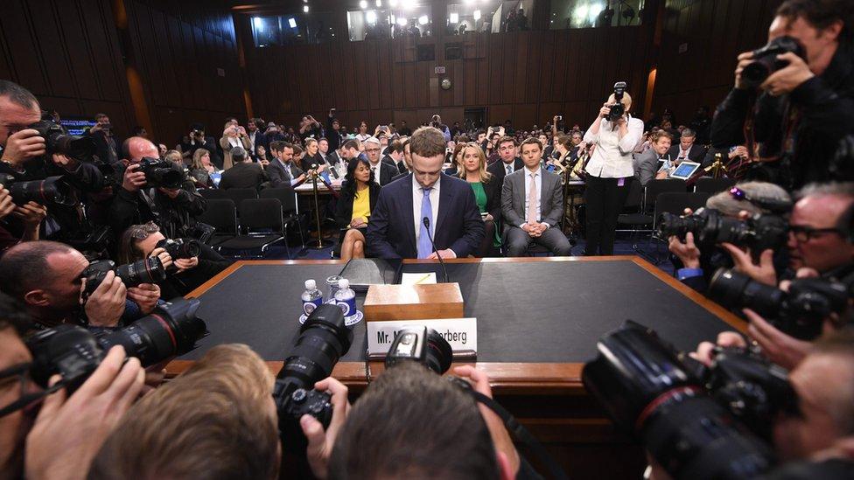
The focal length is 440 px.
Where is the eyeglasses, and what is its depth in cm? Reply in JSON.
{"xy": [810, 233], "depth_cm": 99.8}
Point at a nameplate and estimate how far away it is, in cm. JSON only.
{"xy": [441, 326], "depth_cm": 139.9}
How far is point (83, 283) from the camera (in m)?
1.518
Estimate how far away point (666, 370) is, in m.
0.794
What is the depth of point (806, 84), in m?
1.153
